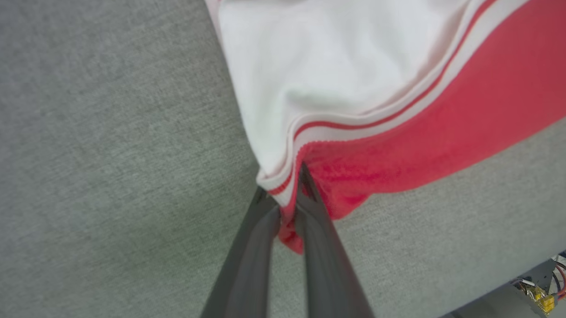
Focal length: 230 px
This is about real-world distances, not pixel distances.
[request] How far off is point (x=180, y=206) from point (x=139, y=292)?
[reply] 5.3cm
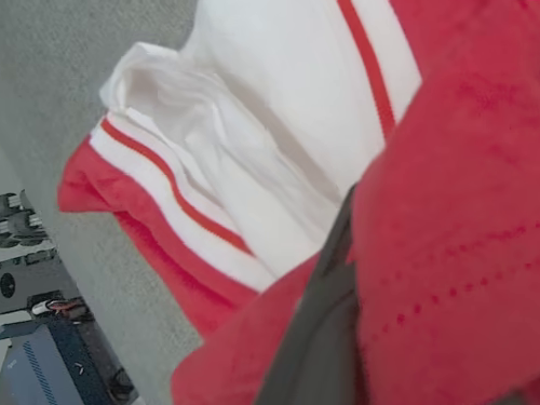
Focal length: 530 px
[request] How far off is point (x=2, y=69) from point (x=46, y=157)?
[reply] 5.2cm
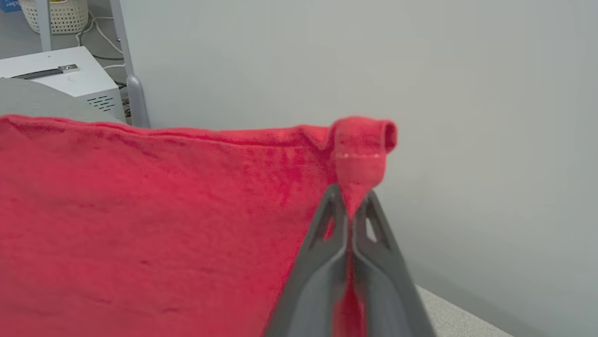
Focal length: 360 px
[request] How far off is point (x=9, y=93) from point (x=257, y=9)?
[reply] 40.8cm
